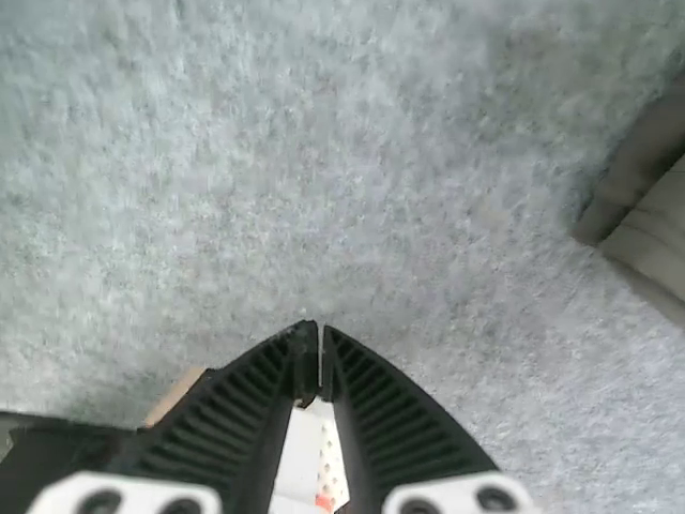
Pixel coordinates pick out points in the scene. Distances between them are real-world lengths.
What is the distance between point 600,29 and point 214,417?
17.8cm

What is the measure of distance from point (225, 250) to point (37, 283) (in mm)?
92

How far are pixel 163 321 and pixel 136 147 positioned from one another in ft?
0.280

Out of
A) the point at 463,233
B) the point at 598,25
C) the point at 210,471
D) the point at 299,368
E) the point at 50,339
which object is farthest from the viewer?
the point at 50,339

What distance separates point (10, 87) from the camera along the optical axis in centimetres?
18.6

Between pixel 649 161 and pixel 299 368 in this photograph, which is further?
pixel 649 161

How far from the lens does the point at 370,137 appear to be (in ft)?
0.625

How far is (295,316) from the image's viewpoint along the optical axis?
23.0 centimetres

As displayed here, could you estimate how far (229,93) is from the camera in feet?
0.605

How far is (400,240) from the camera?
21.0 cm

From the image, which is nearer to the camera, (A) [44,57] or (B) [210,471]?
(B) [210,471]

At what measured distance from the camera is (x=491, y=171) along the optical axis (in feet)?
0.642

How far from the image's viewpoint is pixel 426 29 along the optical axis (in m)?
0.173

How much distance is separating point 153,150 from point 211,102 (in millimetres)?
32

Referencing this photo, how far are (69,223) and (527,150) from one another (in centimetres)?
19.6

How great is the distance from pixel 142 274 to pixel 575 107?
196 millimetres

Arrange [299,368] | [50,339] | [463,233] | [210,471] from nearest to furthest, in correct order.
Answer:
1. [210,471]
2. [299,368]
3. [463,233]
4. [50,339]

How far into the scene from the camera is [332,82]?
0.182 meters

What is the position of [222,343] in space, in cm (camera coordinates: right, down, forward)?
(-6.5, 4.2, 23.9)

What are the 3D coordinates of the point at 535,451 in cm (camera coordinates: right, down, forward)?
(10.1, 10.7, 26.8)

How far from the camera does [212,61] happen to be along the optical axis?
17.9 centimetres

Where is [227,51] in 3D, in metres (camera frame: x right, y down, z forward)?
(-0.046, -0.075, 0.178)

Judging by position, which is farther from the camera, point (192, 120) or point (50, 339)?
point (50, 339)
